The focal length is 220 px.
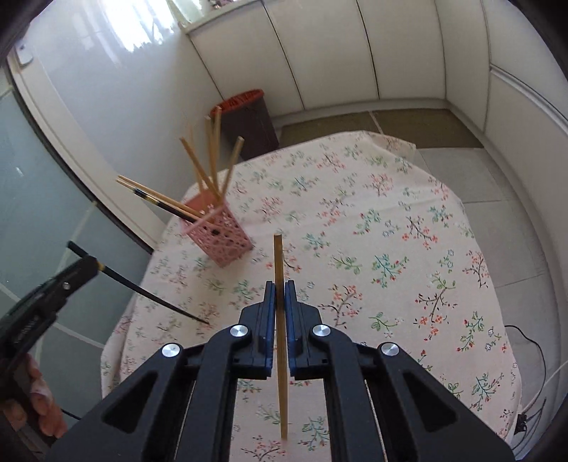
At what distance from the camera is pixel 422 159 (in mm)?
678

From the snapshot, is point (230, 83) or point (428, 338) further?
point (230, 83)

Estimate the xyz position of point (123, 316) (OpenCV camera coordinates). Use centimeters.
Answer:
(-31.4, 16.2, 33.4)

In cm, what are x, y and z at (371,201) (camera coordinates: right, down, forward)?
(14.7, -5.4, 32.8)

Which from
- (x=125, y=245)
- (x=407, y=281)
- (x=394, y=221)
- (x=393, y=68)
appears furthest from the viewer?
(x=393, y=68)

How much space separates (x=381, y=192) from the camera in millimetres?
335

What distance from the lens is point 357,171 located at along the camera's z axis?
0.376 meters

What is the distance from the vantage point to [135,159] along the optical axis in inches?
21.12

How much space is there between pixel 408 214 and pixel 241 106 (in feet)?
2.535

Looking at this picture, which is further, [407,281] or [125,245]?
[125,245]

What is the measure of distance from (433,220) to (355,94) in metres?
0.948

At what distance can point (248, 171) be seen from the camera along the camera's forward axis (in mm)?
480

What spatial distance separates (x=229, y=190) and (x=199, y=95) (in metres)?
0.703

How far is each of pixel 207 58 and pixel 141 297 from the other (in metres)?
1.106

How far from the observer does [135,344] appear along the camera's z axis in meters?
0.310

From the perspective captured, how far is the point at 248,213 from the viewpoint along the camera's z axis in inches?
16.04

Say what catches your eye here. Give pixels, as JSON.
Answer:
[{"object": "wooden chopstick", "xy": [279, 269]}, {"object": "cable", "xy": [544, 362]}]

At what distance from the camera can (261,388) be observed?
21.9 cm
